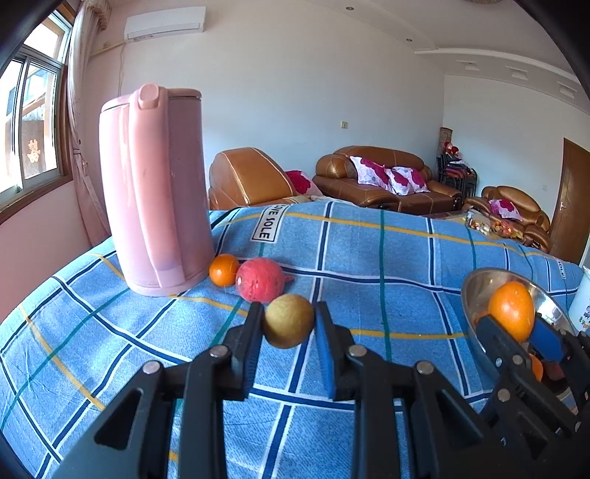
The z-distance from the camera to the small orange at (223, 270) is 24.6 cm.
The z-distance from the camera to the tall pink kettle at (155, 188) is 13.4 cm.
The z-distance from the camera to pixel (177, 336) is 18.3 cm.
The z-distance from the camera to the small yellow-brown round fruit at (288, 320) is 10.5 cm.
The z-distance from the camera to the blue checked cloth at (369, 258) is 27.6 cm.
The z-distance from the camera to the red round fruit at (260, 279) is 21.8 cm.
